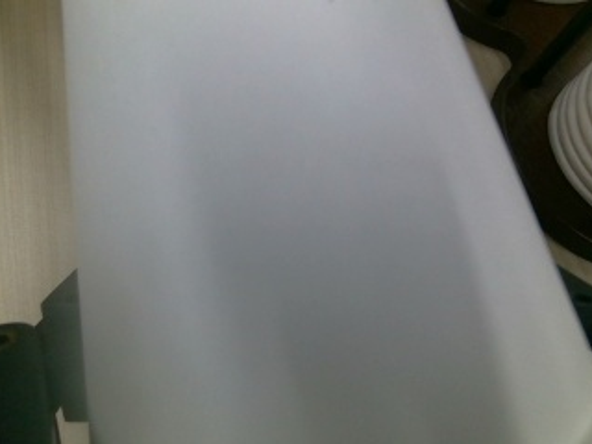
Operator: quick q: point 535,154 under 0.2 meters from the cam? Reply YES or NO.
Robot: YES.
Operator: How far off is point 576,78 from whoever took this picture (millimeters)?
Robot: Roughly 158 millimeters.
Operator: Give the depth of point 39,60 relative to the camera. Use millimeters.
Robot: Roughly 172 millimeters.
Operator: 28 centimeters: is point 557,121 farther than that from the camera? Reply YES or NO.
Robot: NO.
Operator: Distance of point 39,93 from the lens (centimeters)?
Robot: Roughly 16.7 centimeters.
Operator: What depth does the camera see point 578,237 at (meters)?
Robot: Roughly 0.152 meters.
